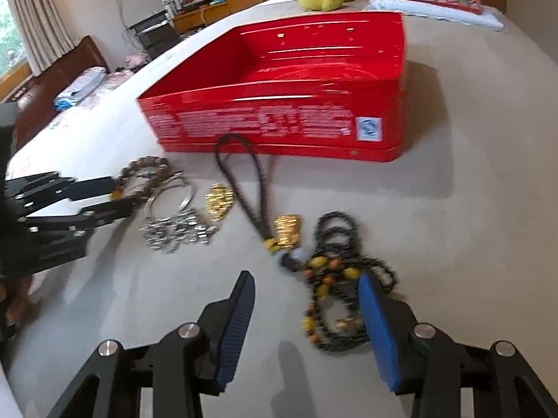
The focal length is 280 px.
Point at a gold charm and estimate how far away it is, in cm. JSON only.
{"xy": [218, 202], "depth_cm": 20.1}
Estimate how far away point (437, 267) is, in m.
0.145
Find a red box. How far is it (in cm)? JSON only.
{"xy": [315, 84], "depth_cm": 17.0}
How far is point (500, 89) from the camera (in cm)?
26.0
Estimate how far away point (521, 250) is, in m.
0.138
